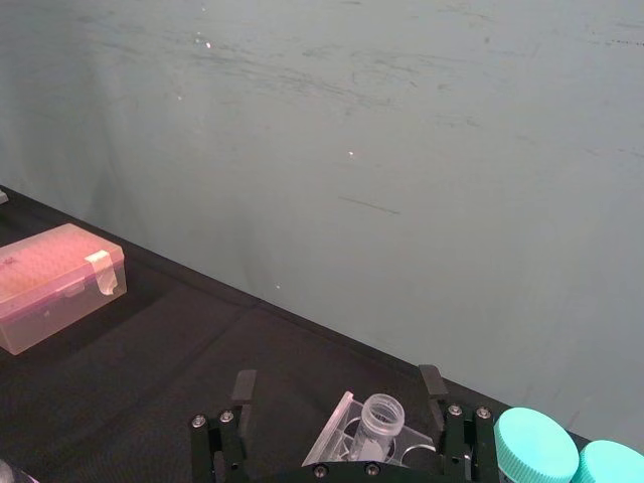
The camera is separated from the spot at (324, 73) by 65 centimeters.
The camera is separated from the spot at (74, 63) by 88 centimeters.
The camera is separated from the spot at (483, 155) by 59 centimeters.
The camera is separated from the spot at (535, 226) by 60 centimeters.
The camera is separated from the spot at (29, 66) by 96 centimeters.
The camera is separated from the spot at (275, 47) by 67 centimeters.
